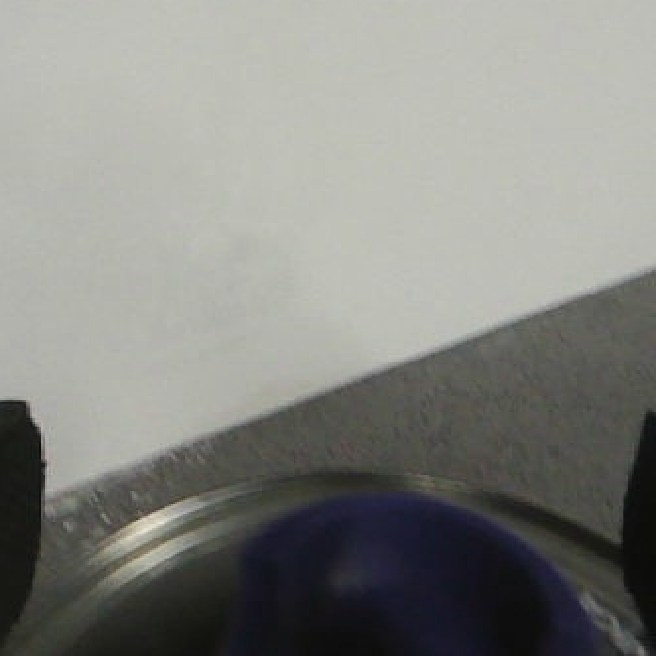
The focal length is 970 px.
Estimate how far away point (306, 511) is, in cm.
17.2
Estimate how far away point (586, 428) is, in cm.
47.9
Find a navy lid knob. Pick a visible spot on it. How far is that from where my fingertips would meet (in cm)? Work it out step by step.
Where the fingertips would meet: pixel (338, 475), depth ≈ 11.6 cm
Navy lid knob: pixel (391, 605), depth ≈ 16.1 cm
Forward = object depth − fingertip depth = 16.1 − 11.6 = 4.5 cm
Right of the fingertips ≈ 0.8 cm
Down from the fingertips ≈ 3.4 cm
Distance = √(forward² + right² + down²) = √(4.5² + 0.8² + 3.4²) = 5.7 cm
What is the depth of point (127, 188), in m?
0.394
